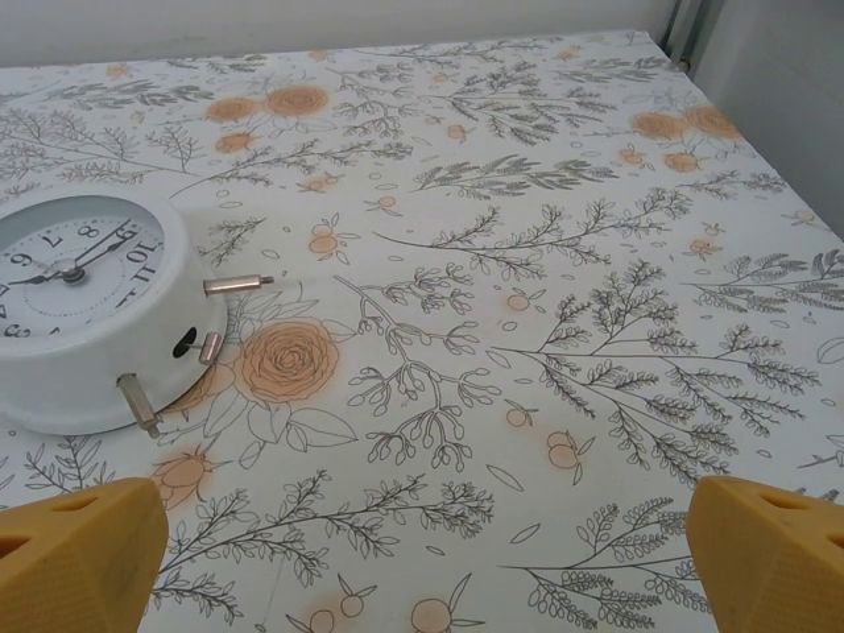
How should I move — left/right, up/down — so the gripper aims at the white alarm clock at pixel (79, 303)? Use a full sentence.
Move the gripper 113 millimeters to the left and 1 millimeter up.
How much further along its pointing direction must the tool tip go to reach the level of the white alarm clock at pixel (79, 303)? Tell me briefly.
84 millimeters along the approach axis.
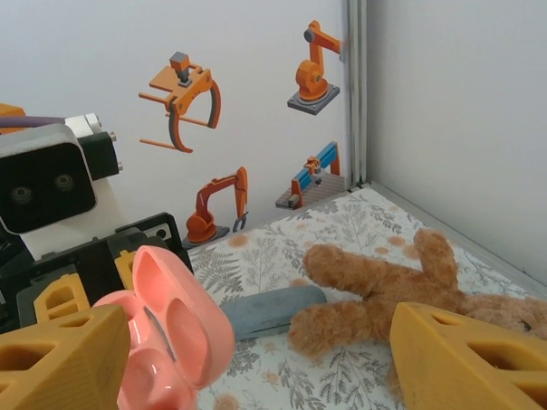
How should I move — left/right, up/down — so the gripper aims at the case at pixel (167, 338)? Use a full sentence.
Move the gripper 31 millimeters to the left and 23 millimeters down.
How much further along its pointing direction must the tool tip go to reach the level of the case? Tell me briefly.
15 millimeters along the approach axis.
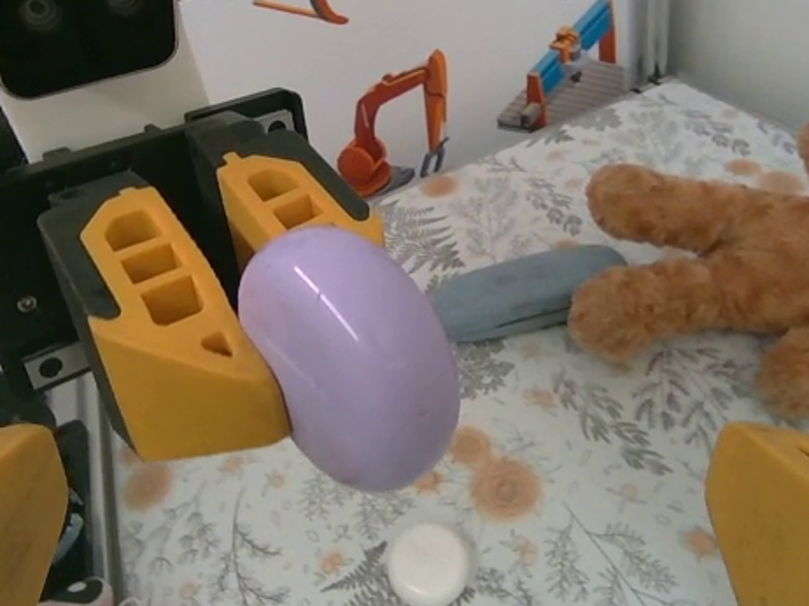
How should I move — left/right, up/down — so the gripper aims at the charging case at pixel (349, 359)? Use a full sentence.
Move the gripper 6 millimeters to the left and 4 millimeters up.
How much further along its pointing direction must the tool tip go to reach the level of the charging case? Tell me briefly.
17 millimeters along the approach axis.
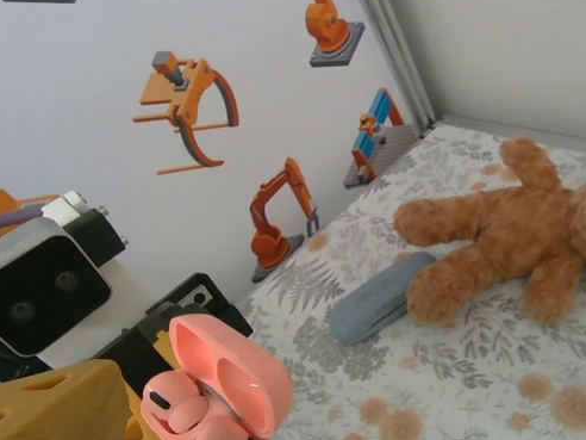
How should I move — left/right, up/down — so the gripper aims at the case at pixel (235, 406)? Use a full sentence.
Move the gripper 39 millimeters to the left and 43 millimeters down.
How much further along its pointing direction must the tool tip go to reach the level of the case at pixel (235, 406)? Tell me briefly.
32 millimeters along the approach axis.
